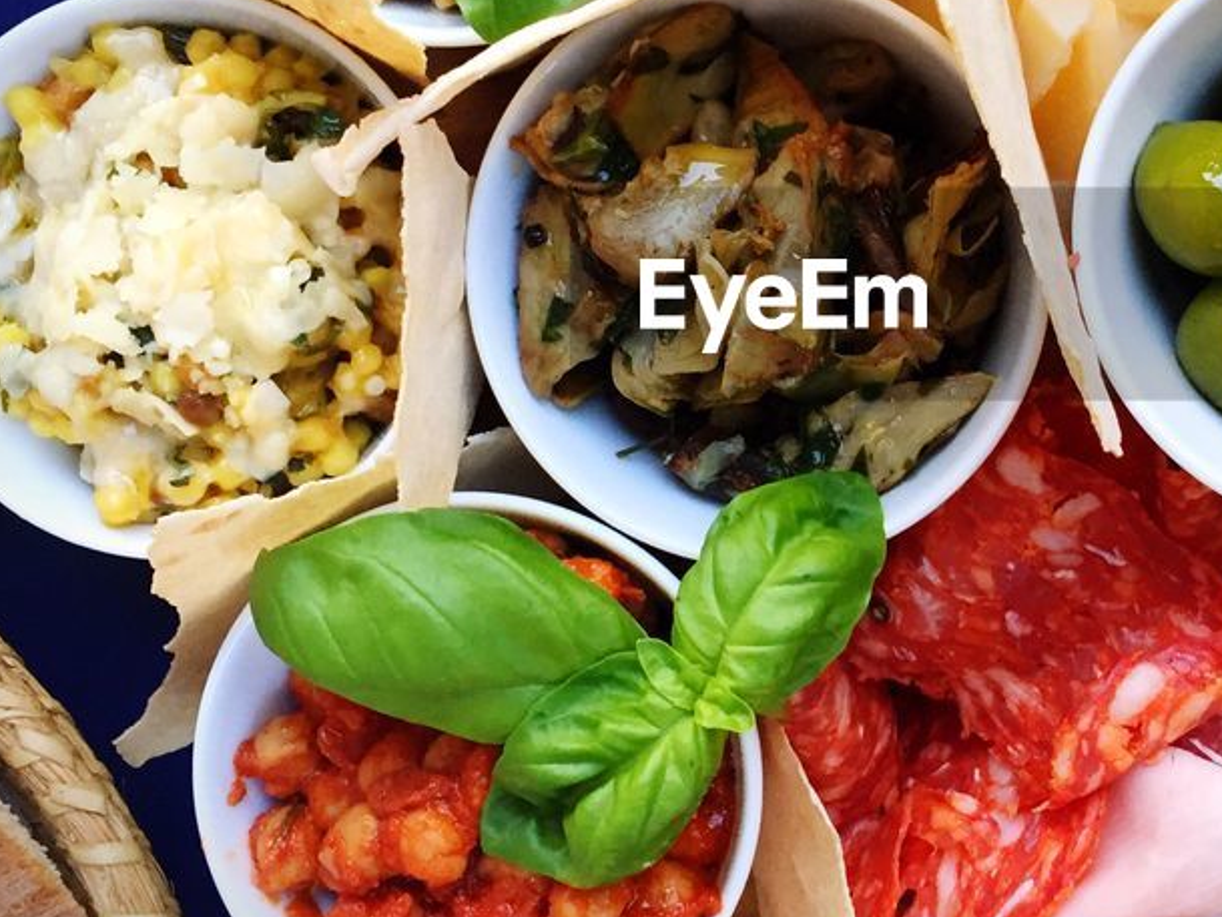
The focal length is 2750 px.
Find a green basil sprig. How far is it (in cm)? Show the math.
Pixel: (576, 657)
Edge pixels: (293, 667), (843, 647)
Size in pixels = sqrt((843 - 293)^2 + (667 - 647)^2) = 550 px
Physical size: about 7.7 cm
Distance from the camera = focal length * physical size / size in pixels = 2750 * 7.7 / 550 = 38.5 cm
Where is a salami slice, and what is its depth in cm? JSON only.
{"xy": [1064, 621], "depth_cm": 43.7}
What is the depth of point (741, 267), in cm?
40.0
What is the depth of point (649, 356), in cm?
40.9
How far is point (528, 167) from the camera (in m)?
0.416
